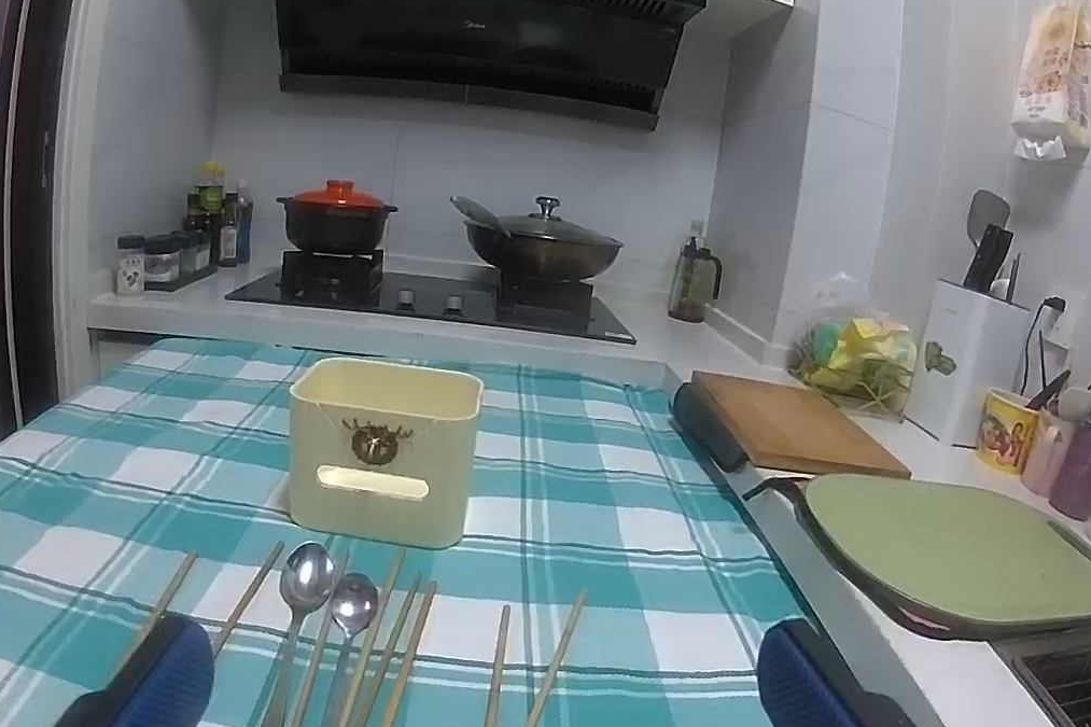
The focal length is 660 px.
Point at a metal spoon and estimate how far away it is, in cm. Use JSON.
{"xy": [305, 585], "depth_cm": 47.2}
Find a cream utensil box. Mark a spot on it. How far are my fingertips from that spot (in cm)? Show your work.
Where the fingertips would meet: at (487, 607), depth ≈ 12.9 cm
Cream utensil box: at (382, 439), depth ≈ 53.1 cm
Ahead = object depth - fingertip depth = 53.1 - 12.9 = 40.2 cm
Right of the fingertips ≈ -8.1 cm
Down from the fingertips ≈ -2.4 cm
Total distance = √(ahead² + right² + down²) = √(40.2² + (-8.1)² + (-2.4)²) = 41.1 cm
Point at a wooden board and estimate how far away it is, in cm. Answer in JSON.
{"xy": [783, 424], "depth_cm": 75.4}
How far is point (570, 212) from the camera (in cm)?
152.2
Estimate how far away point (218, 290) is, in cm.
120.4
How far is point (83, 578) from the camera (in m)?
0.443
